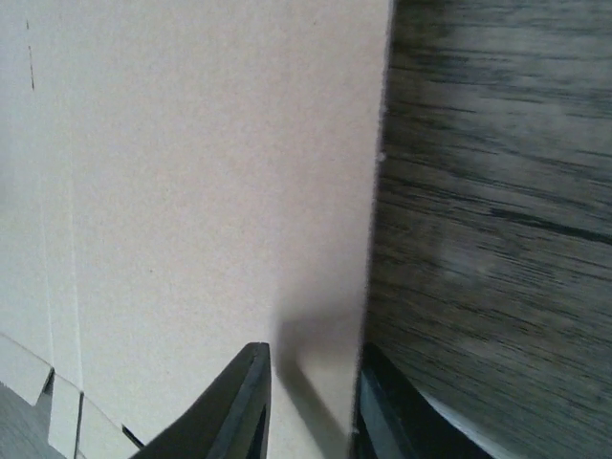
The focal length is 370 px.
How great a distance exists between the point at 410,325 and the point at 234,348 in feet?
0.20

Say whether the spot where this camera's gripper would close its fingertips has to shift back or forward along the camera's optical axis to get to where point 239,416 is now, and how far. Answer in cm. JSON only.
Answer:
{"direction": "back", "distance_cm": 3.3}

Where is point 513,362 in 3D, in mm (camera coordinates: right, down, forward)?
(48, 31, 85)

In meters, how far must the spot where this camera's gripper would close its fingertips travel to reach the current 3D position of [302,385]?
0.02

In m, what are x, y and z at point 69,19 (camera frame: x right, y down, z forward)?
(-0.100, -0.090, 0.158)

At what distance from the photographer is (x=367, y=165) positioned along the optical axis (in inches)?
3.74

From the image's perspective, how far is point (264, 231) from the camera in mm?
114

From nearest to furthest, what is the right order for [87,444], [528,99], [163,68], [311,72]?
[528,99], [311,72], [163,68], [87,444]

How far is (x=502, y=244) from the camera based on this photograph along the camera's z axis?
0.08 metres

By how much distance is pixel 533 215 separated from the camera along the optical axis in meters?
0.08

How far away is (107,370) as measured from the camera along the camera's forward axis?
17.3 centimetres

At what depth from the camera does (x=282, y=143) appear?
107mm

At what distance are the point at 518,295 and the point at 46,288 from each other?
0.22 m

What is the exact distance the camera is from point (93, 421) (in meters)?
0.18

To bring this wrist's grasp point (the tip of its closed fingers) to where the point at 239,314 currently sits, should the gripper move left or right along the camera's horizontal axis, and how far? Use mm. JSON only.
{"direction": "left", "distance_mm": 23}

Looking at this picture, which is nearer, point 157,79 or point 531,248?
point 531,248

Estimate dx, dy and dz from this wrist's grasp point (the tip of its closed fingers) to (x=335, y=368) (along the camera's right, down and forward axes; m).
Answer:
(0.007, 0.005, 0.010)

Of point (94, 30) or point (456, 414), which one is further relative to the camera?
point (94, 30)

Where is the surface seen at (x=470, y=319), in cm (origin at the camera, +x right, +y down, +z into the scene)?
(4.0, 2.2, 8.8)

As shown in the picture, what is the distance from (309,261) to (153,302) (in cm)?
7.7

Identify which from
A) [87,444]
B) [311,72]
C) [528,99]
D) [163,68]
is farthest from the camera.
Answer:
[87,444]

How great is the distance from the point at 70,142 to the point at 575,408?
20.2 centimetres

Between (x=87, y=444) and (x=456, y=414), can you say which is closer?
(x=456, y=414)

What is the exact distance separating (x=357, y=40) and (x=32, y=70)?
17.2 centimetres

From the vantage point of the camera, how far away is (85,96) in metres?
0.16

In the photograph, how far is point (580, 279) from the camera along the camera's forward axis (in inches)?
2.99

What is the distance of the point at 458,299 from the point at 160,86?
119 millimetres
